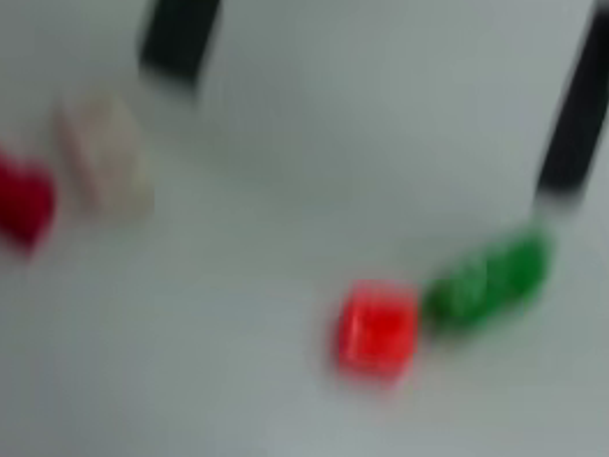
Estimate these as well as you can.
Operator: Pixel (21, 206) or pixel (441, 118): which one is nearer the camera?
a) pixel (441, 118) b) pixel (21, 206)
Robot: b)
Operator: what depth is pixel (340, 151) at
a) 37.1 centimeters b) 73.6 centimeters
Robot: a)
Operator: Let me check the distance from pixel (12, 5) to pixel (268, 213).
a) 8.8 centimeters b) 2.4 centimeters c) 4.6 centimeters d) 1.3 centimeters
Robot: a)
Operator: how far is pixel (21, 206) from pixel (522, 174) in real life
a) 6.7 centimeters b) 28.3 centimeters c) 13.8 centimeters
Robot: c)
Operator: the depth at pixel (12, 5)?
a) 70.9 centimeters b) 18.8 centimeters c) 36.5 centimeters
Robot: c)
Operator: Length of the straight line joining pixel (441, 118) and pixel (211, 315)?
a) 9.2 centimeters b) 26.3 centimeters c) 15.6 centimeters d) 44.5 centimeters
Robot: a)
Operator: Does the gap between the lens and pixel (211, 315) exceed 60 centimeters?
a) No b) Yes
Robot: a)
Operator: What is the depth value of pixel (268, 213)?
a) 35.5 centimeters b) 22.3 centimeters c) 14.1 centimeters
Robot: a)
